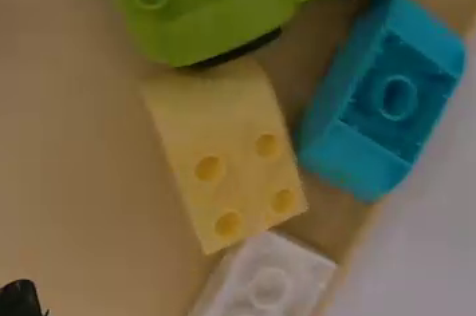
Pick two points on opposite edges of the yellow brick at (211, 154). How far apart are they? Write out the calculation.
Real size ≈ 3.1 cm
Endpoints: (172, 169), (284, 127)
Size in pixels = sqrt((284 - 172)^2 + (169 - 127)^2) = 120 px
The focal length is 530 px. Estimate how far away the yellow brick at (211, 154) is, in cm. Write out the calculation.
Depth = focal length * real size / size in pixels = 530 * 3.1 / 120 = 13.7 cm
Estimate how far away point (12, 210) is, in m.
0.139
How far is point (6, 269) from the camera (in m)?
0.141
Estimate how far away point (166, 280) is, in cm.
15.8
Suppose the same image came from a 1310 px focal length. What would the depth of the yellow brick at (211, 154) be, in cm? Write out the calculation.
Depth = focal length * real size / size in pixels = 1310 * 3.1 / 120 = 33.8 cm
